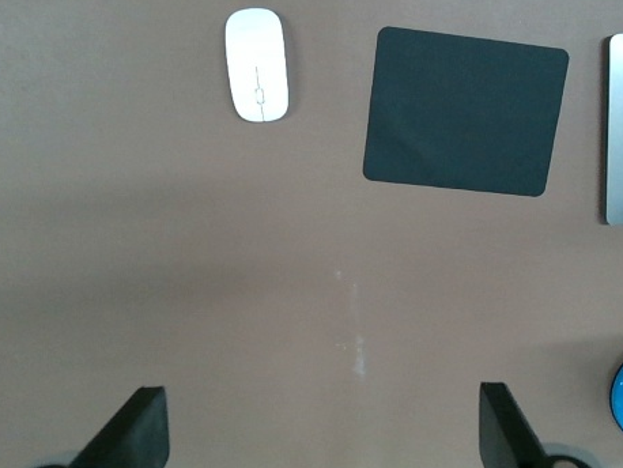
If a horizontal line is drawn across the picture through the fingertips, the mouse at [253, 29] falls above it.
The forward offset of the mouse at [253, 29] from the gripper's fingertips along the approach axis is 38 cm.
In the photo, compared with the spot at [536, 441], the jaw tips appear higher.
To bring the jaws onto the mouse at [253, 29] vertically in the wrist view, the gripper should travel 20 cm up.
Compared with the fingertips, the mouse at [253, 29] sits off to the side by 10 cm left.
